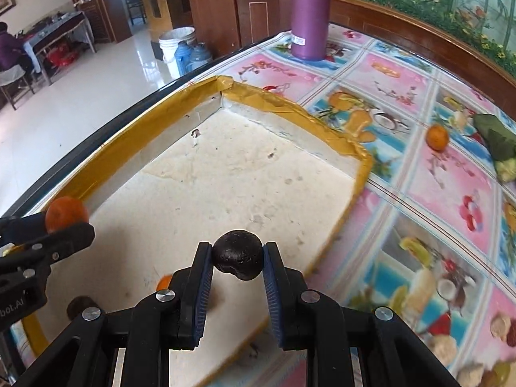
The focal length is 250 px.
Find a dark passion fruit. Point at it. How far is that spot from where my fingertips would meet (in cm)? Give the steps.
Where the fingertips would meet: pixel (236, 253), depth ≈ 12.9 cm
Dark passion fruit: pixel (238, 255), depth ≈ 11.3 cm
Ahead = object depth − fingertip depth = 11.3 − 12.9 = -1.6 cm
Right of the fingertips ≈ 0.1 cm
Down from the fingertips ≈ -0.4 cm
Total distance = √(ahead² + right² + down²) = √((-1.6)² + 0.1² + (-0.4)²) = 1.7 cm
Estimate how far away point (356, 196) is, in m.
0.162
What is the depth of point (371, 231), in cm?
17.9
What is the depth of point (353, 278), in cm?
16.0
